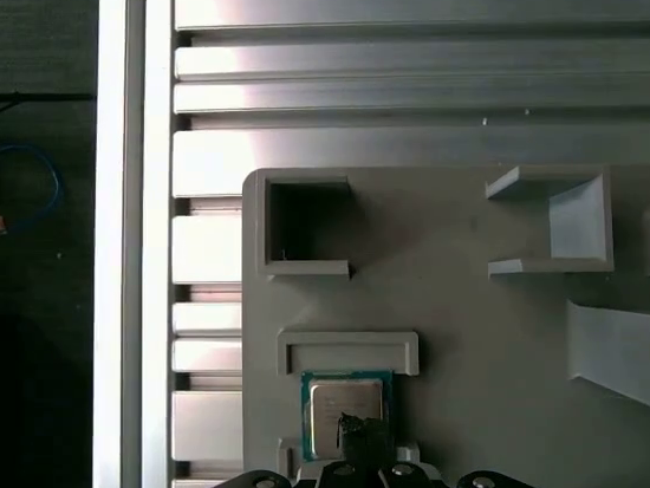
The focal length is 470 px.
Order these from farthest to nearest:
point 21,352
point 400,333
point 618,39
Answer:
point 21,352 → point 618,39 → point 400,333

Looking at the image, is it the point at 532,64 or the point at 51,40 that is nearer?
the point at 532,64

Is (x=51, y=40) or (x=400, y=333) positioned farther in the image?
(x=51, y=40)

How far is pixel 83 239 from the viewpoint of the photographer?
43.63 inches

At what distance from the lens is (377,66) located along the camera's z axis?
0.217m

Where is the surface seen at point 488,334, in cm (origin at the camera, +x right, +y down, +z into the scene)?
(7.1, 3.9, 20.0)

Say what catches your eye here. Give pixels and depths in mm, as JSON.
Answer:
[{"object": "cpu", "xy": [327, 405], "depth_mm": 187}]

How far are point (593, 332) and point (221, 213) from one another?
0.167m

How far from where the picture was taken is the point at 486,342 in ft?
0.655

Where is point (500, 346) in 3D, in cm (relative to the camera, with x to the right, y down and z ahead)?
(7.6, 4.5, 19.9)

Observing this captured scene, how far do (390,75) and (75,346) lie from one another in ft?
3.645

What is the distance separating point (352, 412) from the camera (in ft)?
0.612

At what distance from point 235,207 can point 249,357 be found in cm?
6.9

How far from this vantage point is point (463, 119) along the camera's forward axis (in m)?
0.213

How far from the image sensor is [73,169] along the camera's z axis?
1.123 metres

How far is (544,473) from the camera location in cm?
19.5

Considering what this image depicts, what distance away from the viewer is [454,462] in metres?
0.197

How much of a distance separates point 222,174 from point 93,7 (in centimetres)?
117.9
